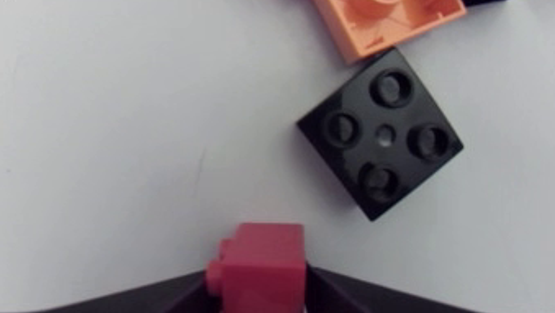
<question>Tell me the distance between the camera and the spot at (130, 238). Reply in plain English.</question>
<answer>Seen from the camera, the spot at (130, 238) lies at a depth of 113 millimetres.</answer>
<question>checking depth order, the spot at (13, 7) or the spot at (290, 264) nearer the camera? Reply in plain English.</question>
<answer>Of the two, the spot at (13, 7) and the spot at (290, 264), the one nearest the camera is the spot at (290, 264).</answer>
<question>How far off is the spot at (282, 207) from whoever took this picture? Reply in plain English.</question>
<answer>In camera coordinates, the spot at (282, 207) has a depth of 109 millimetres.</answer>
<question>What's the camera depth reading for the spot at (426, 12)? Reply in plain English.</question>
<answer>In this image, the depth of the spot at (426, 12) is roughly 90 millimetres.</answer>
